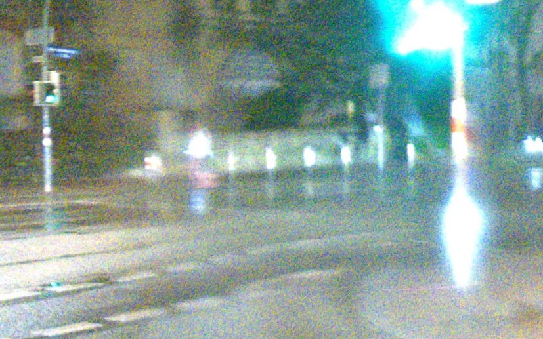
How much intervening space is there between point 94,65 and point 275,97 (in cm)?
781

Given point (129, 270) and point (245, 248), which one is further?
point (245, 248)

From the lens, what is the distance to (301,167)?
38026 mm

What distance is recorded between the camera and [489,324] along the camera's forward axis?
328 inches

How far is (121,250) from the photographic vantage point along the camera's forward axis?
45.9 ft

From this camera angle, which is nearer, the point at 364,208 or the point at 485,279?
the point at 485,279

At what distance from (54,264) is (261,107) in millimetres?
28576

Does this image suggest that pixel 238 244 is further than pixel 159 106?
No

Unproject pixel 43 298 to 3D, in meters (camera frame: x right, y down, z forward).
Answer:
(-2.13, 1.15, 10.28)

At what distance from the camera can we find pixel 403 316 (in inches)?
345

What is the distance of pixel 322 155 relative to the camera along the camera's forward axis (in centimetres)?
3855

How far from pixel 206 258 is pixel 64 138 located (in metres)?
24.1

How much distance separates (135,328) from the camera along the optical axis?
853 centimetres

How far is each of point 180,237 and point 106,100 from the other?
810 inches

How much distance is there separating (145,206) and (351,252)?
69.4 ft

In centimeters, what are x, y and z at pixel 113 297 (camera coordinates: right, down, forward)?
(-147, 114, 1022)

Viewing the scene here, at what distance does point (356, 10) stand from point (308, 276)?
94.5 ft

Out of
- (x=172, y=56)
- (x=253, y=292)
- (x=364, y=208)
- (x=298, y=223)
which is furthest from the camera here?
(x=172, y=56)

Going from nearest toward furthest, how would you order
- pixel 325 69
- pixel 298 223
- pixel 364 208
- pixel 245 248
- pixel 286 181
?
pixel 245 248 → pixel 298 223 → pixel 364 208 → pixel 286 181 → pixel 325 69

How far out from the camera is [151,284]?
11.0 metres

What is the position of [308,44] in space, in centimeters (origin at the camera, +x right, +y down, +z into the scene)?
(134, -436, 3891)

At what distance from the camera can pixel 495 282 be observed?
403 inches

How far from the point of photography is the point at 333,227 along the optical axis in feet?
55.0
